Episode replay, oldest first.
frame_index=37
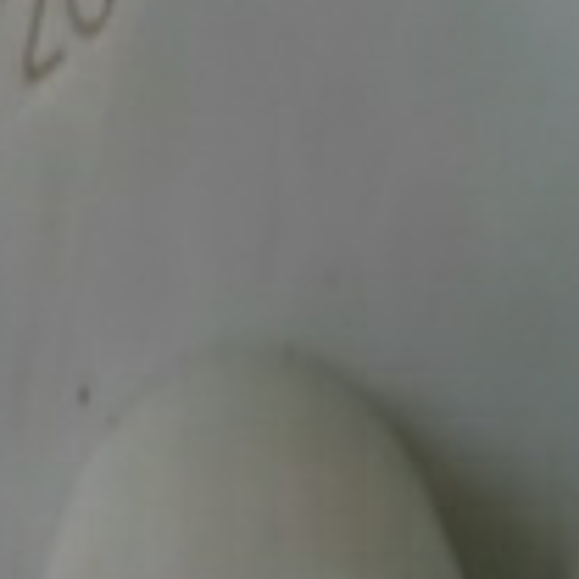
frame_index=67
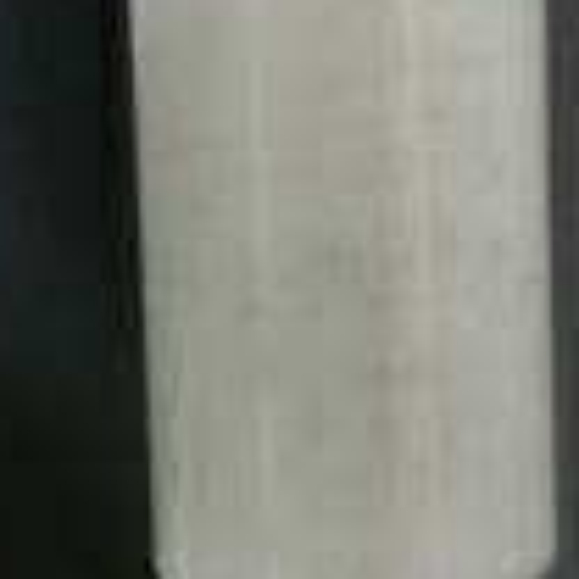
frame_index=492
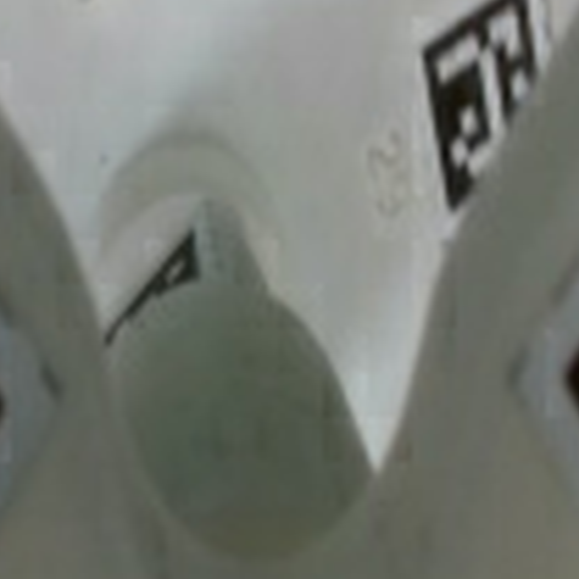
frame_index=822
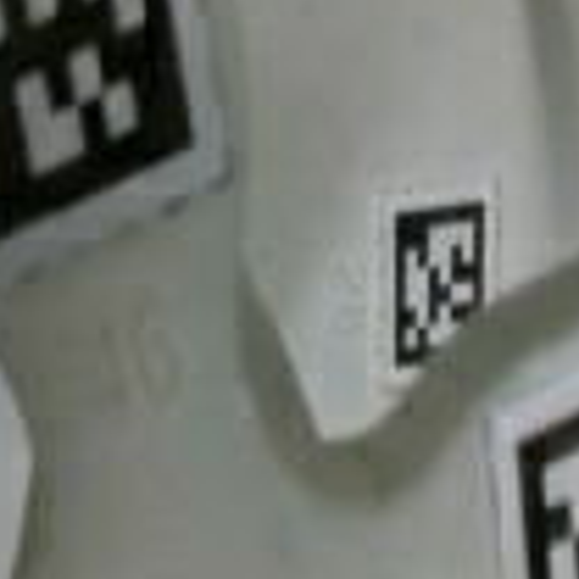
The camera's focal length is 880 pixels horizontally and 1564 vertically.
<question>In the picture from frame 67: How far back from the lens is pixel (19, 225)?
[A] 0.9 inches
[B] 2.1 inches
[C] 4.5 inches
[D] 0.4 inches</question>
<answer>[C] 4.5 inches</answer>
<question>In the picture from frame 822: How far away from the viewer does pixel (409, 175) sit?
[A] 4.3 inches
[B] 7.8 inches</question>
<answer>[B] 7.8 inches</answer>
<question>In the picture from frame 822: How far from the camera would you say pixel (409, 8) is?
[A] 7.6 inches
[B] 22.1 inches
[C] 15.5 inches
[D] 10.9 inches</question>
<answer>[A] 7.6 inches</answer>
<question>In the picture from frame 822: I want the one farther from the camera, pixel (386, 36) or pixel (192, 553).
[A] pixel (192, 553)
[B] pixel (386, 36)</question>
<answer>[B] pixel (386, 36)</answer>
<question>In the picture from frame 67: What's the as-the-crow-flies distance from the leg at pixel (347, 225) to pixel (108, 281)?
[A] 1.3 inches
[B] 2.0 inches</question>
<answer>[B] 2.0 inches</answer>
